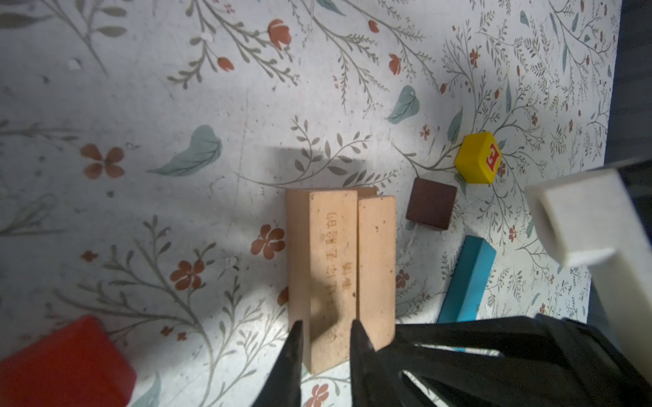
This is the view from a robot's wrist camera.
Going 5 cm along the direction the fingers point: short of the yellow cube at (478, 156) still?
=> yes
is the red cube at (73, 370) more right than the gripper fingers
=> no
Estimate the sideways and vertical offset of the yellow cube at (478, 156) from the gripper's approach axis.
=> Go 11.9 cm right and 4.0 cm up.
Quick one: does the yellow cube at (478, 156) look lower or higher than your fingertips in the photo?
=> The yellow cube at (478, 156) is higher in the photo.
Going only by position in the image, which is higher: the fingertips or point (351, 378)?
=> In the image, the fingertips appear higher than point (351, 378).
